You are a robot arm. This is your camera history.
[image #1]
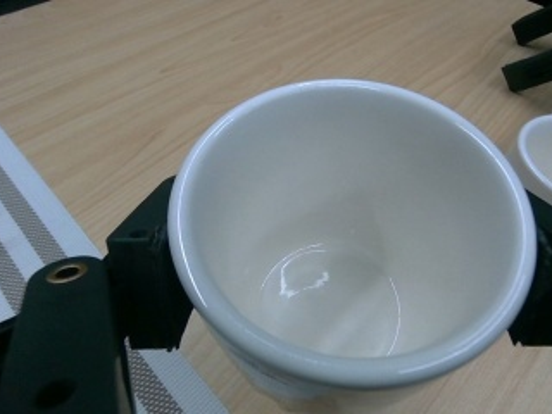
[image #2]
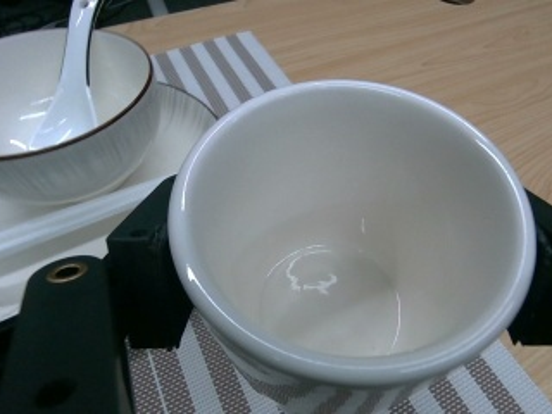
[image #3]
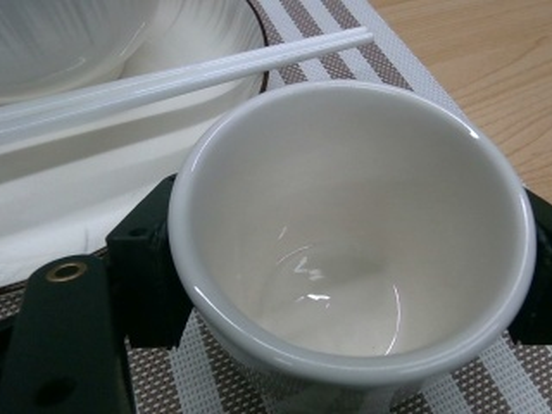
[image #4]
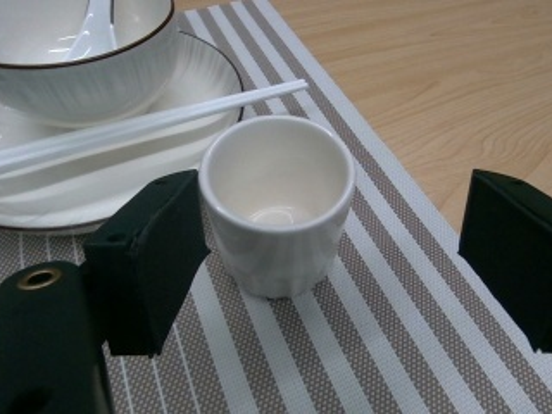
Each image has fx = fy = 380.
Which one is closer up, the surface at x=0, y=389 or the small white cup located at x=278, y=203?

the surface at x=0, y=389

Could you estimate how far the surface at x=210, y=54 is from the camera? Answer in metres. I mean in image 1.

roughly 0.346m

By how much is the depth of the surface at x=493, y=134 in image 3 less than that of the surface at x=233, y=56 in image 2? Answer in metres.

0.182m

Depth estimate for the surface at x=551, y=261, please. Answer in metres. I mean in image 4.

roughly 0.072m

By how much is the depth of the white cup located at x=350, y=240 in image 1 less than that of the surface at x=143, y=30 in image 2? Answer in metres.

0.253m

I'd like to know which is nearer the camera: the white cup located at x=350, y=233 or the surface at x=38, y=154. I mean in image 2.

the white cup located at x=350, y=233

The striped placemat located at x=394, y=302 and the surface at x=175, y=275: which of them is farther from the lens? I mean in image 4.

the striped placemat located at x=394, y=302

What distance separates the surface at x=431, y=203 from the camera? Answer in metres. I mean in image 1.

roughly 0.096m

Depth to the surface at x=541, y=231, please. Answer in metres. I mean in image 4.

roughly 0.074m

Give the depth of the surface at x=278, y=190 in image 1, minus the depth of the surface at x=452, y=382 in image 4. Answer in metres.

-0.060m

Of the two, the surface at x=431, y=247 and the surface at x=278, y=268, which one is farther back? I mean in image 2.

the surface at x=278, y=268

